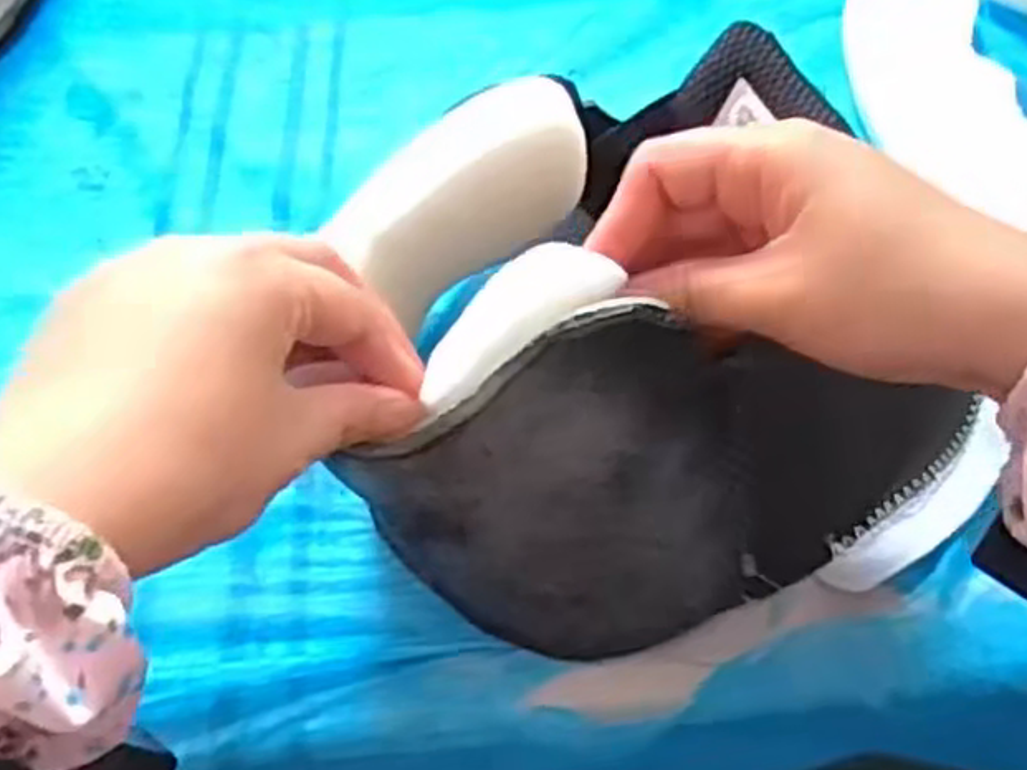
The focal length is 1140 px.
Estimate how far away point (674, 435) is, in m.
0.314
